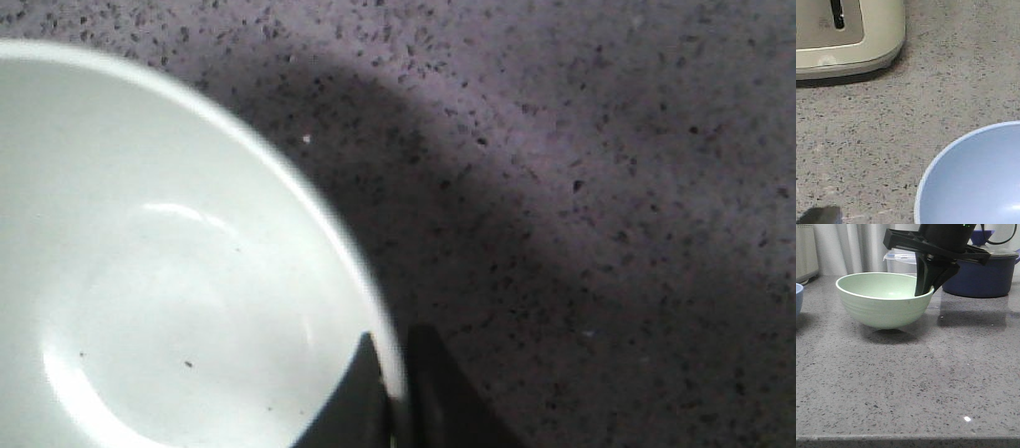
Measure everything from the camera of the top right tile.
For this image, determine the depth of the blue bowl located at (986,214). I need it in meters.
0.323
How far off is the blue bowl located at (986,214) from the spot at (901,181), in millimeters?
69
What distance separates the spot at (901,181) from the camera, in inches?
14.3
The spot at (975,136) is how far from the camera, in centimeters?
31.3
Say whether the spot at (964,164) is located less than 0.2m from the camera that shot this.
nope
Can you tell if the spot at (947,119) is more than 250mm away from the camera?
yep
